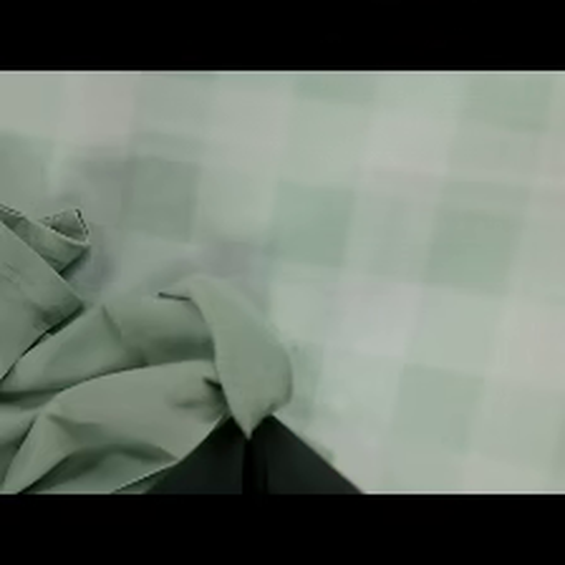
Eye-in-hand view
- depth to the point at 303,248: 0.296 m
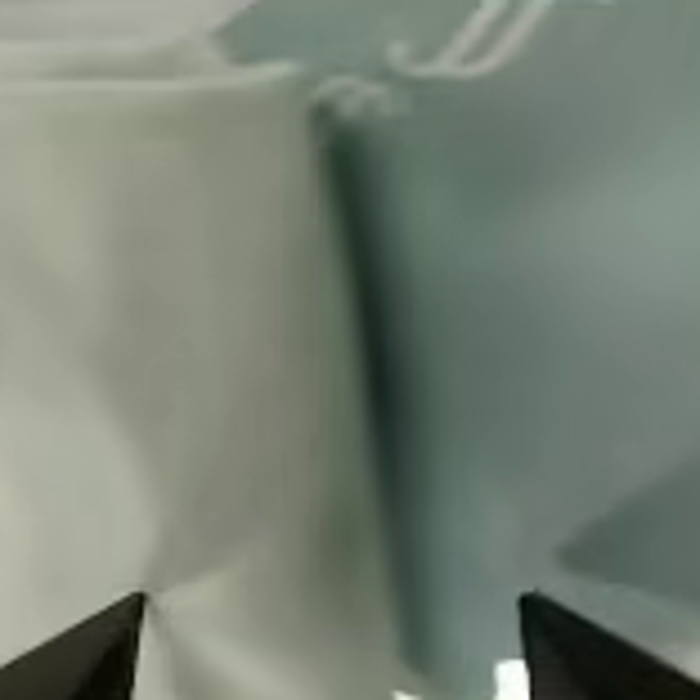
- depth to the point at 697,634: 0.160 m
